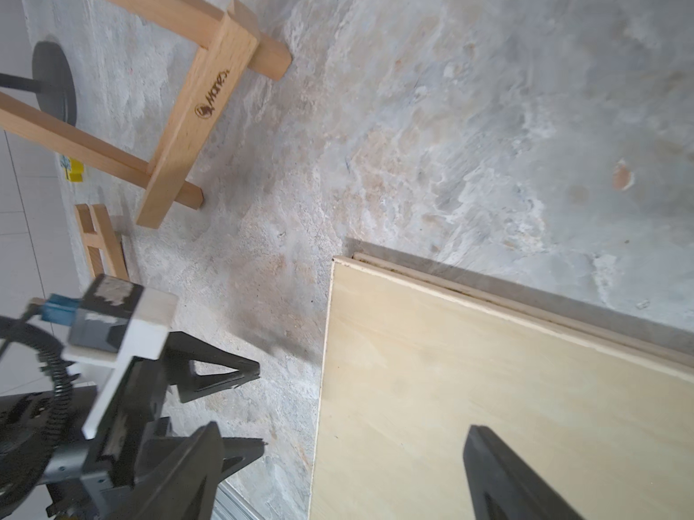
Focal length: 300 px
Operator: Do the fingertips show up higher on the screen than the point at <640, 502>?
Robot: yes
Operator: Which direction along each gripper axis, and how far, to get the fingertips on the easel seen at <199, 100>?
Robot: 3.7 inches to the left / 3.6 inches up / 6.2 inches forward
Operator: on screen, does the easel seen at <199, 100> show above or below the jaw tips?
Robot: above
